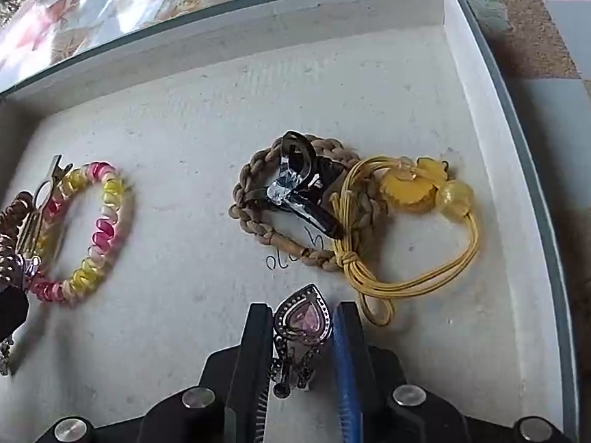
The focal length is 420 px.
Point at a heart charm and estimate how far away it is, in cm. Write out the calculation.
Location: (301, 320)
Endpoints: (288, 297), (319, 344)
Span in the image = √((319 − 288)² + (344 − 297)²) = 56 px
Physical span ≈ 1.8 cm
Depth = focal length × physical span ÷ span in the image = 420 × 1.8 ÷ 56 = 13.5 cm
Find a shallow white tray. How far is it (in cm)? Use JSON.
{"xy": [380, 61], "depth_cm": 18.4}
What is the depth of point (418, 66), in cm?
17.7
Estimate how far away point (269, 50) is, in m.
0.207
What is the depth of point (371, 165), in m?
0.142
